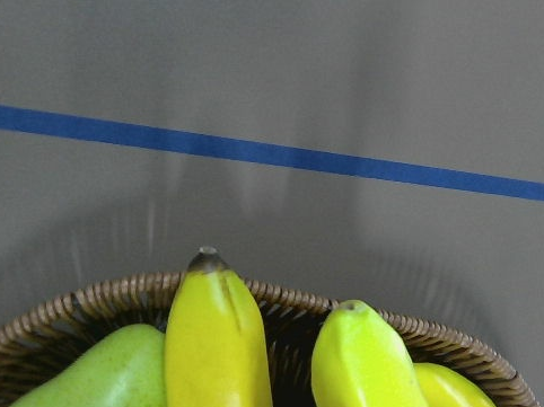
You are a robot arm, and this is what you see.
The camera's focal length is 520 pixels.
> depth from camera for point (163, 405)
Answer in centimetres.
20.1
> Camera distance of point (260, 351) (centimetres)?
19.1
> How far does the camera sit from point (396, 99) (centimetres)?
26.4
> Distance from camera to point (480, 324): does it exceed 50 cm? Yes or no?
no
